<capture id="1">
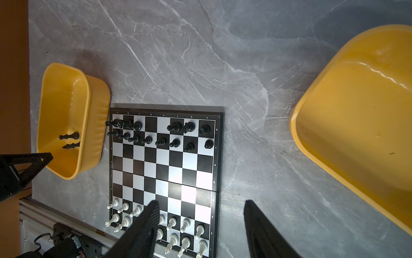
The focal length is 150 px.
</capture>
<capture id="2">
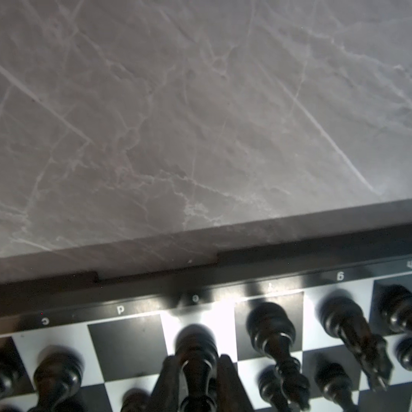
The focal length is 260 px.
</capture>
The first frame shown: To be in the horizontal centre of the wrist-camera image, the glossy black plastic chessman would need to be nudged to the right.
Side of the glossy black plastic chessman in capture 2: right.
